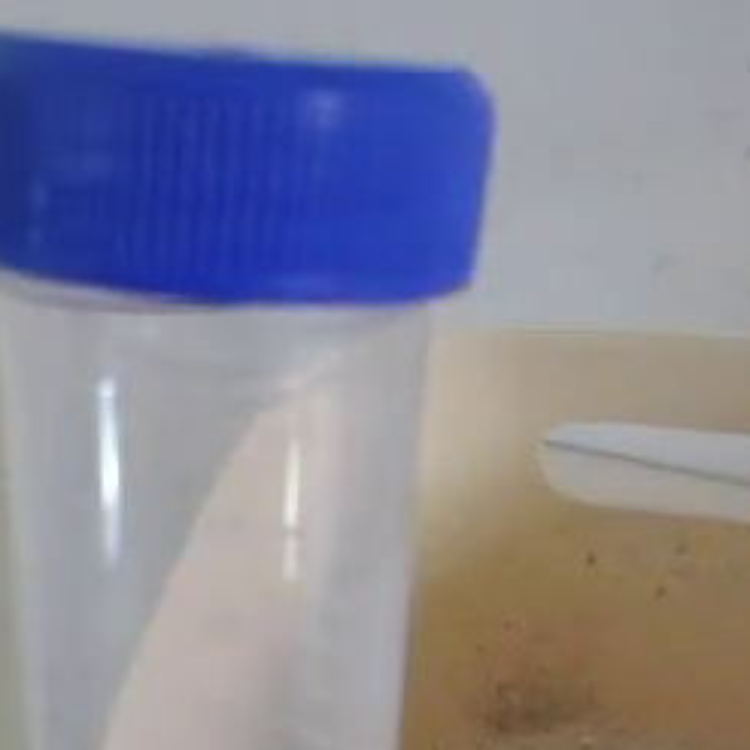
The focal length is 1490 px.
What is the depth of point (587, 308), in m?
0.429
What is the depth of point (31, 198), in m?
0.084
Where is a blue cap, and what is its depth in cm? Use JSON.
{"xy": [126, 168], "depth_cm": 8.1}
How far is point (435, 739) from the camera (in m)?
0.414
